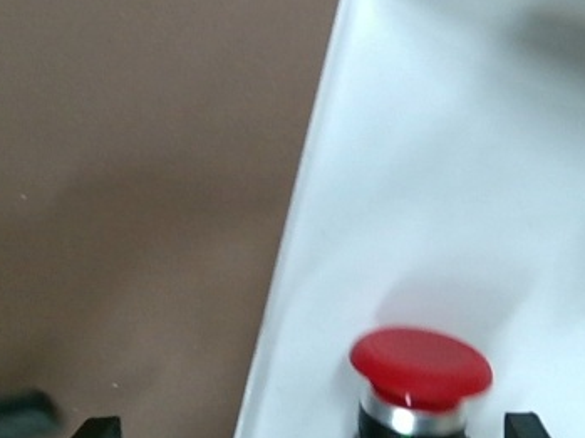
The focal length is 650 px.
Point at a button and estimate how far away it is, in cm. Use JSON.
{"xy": [419, 370], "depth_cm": 16.8}
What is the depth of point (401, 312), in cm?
19.8
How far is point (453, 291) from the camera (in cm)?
20.1
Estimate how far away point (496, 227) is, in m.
0.201
